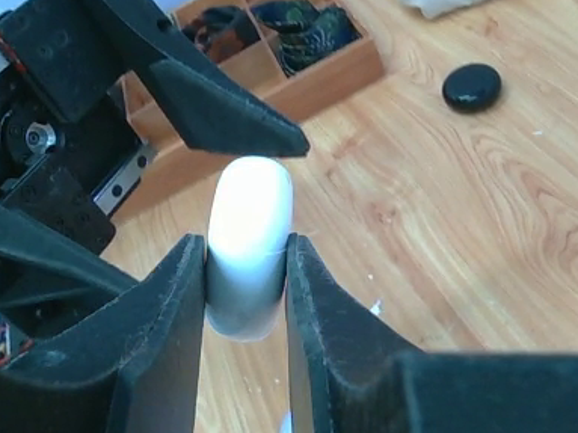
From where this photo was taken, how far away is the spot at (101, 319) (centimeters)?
roughly 9.1cm
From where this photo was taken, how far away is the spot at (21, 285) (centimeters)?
roughly 21.9cm
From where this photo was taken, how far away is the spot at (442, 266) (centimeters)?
roughly 43.1cm
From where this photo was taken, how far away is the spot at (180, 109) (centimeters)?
roughly 26.2cm
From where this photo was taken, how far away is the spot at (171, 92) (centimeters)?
roughly 25.7cm
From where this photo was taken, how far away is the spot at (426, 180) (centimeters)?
roughly 48.0cm
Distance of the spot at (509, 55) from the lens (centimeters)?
roughly 52.2cm
